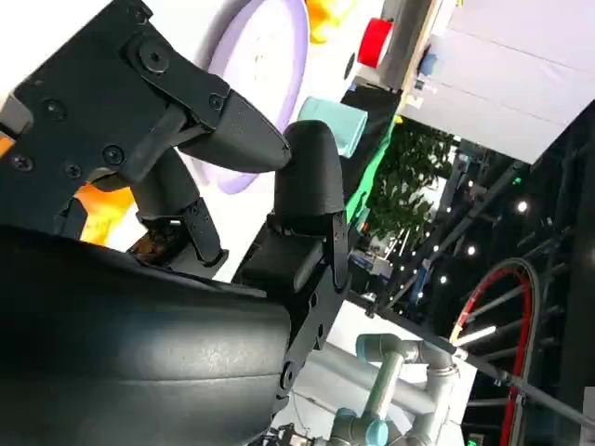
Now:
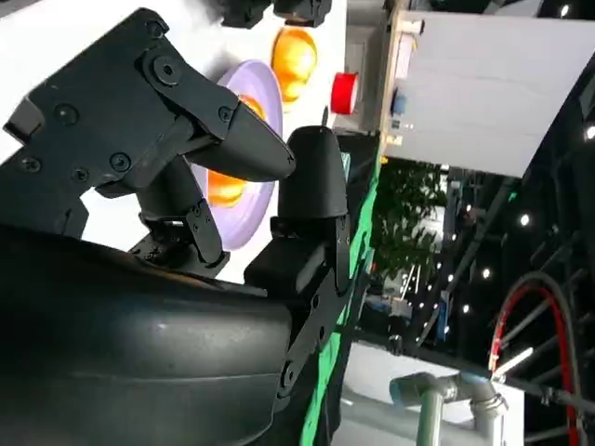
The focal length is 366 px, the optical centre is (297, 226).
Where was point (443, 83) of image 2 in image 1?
[479, 48]
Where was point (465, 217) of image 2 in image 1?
[465, 192]
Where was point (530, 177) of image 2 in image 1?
[540, 164]
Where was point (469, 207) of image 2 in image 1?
[470, 183]
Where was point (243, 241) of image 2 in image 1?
[243, 187]
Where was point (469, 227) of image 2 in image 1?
[467, 202]
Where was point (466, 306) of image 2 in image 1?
[444, 277]
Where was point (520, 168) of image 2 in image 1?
[533, 154]
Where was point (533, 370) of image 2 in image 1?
[490, 346]
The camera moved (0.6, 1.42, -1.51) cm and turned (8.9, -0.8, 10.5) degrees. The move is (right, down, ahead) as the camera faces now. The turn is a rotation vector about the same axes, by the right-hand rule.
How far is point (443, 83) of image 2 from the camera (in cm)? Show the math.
Same point in image 1: (479, 48)
Lens distortion: small
With the camera's turn undone = (479, 48) rotated by (-8.9, 0.8, -10.5) degrees = (445, 85)
Shift in x = 445 - 443 = 2 px, too small to triangulate
Depth by eye ≈ 205.7 cm
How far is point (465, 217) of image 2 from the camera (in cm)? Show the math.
Same point in image 1: (465, 192)
Lens distortion: small
With the camera's turn undone = (465, 192) rotated by (-8.9, 0.8, -10.5) degrees = (466, 218)
Shift in x = 466 - 465 = 1 px, too small to triangulate
Depth by eye ≈ 442.0 cm
